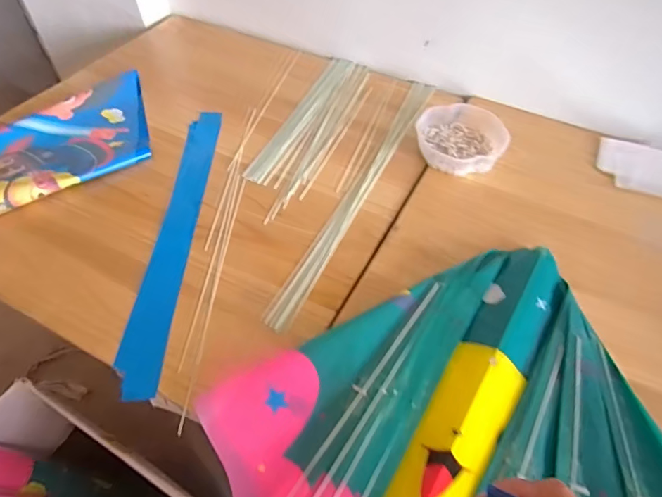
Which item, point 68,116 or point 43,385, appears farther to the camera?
point 43,385

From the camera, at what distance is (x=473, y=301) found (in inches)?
22.23

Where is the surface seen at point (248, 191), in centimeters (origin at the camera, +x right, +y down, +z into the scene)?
(-13.7, -9.6, 73.1)

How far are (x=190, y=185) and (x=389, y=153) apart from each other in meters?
0.355

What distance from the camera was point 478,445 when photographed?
45.6 cm

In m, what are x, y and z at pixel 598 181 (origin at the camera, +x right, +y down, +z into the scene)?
(0.474, -0.118, 0.747)

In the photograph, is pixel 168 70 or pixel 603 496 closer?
pixel 603 496

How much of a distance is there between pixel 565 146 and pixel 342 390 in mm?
630

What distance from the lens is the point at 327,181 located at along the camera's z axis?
0.744 m

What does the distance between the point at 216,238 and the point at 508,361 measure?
1.452ft

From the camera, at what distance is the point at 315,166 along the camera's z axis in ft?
2.529

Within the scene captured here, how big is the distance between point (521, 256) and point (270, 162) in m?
0.446

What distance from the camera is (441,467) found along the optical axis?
17.46 inches

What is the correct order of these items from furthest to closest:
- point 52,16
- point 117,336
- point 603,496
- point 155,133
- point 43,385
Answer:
1. point 52,16
2. point 43,385
3. point 155,133
4. point 117,336
5. point 603,496

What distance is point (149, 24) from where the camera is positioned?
1.122 metres

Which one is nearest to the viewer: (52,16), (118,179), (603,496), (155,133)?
(603,496)

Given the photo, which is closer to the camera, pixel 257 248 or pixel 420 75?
pixel 257 248

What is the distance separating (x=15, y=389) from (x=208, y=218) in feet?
1.155

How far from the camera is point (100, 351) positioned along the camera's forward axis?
55.2 centimetres

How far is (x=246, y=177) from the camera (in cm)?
74.9

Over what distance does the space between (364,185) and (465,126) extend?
0.241 meters

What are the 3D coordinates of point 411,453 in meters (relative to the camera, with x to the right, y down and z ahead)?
(0.086, 0.218, 0.459)

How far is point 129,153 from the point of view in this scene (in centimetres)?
77.5
